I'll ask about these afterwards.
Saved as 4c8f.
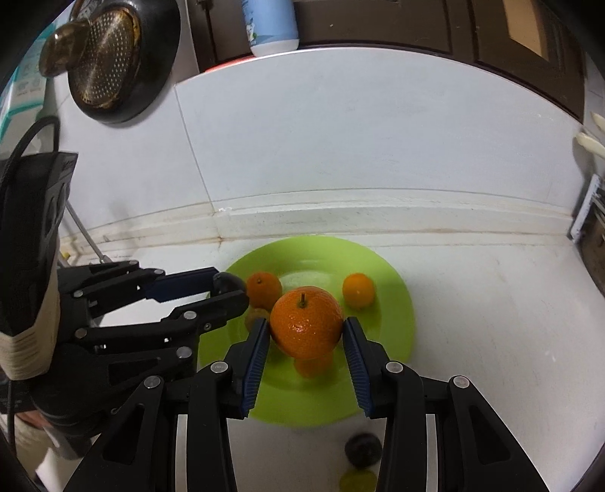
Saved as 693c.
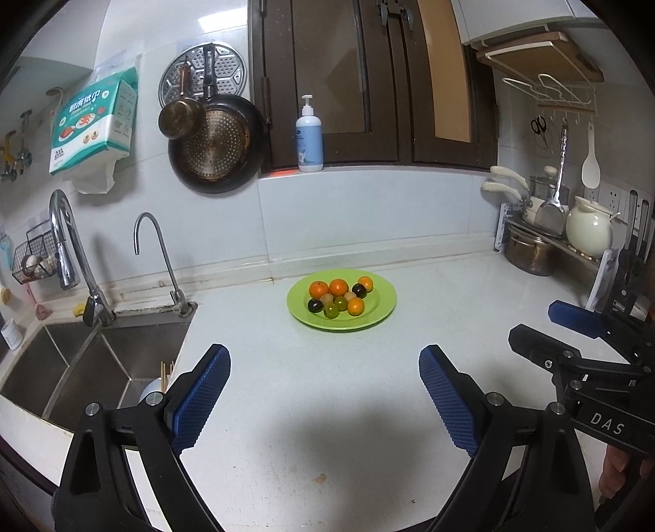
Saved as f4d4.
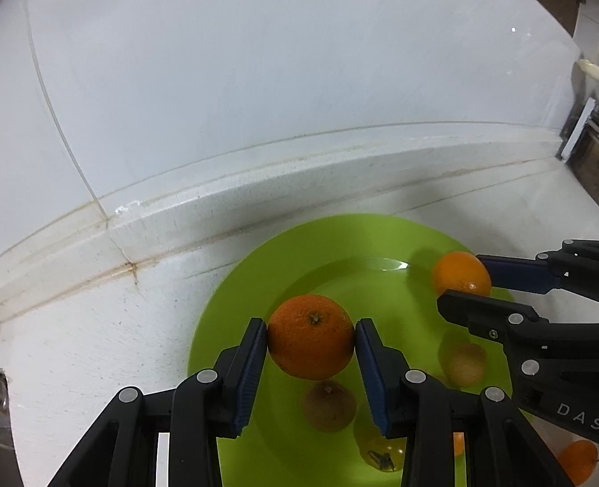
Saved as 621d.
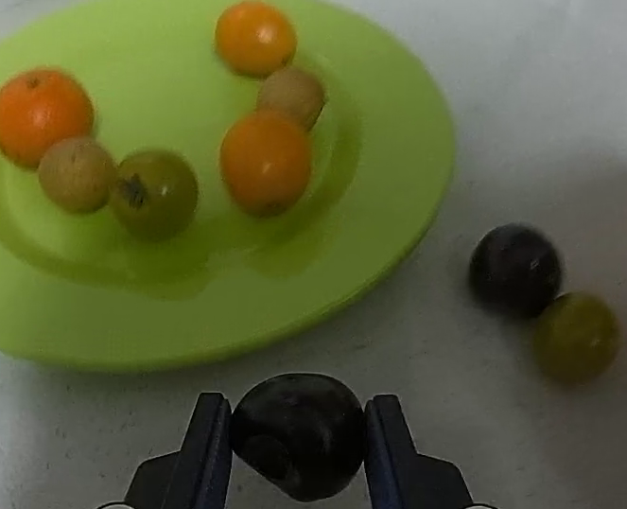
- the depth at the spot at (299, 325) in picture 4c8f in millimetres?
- 105 mm
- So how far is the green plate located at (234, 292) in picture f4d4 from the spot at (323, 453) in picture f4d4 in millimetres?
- 103 mm
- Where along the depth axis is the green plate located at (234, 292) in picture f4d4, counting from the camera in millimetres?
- 154 mm
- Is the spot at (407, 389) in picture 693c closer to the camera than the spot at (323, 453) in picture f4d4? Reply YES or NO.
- NO
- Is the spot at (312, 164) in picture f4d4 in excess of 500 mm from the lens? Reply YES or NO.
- NO
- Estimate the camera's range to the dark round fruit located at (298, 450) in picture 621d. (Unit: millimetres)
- 104 mm
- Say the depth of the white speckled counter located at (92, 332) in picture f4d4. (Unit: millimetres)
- 151 mm
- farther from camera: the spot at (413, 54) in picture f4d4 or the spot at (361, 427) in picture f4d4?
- the spot at (413, 54) in picture f4d4
